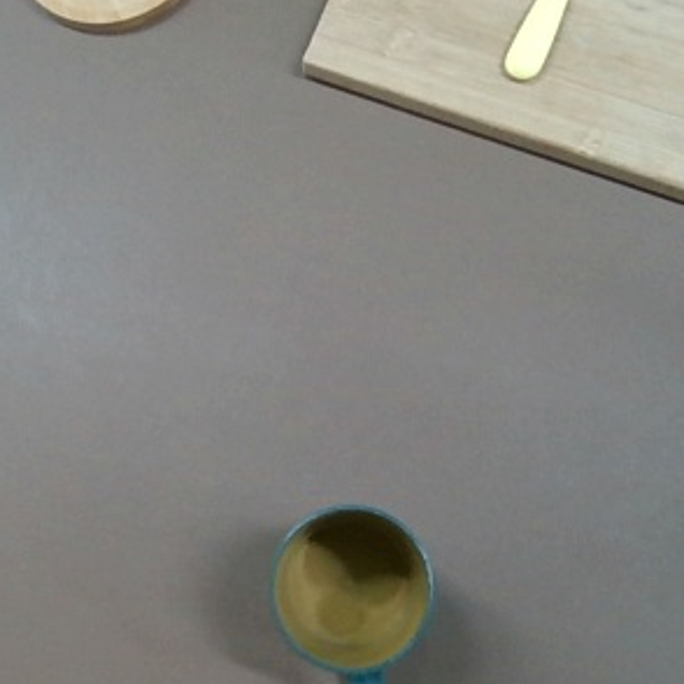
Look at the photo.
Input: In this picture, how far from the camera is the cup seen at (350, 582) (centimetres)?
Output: 48.3 centimeters
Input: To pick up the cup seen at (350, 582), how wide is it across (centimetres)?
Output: 8.4 centimeters
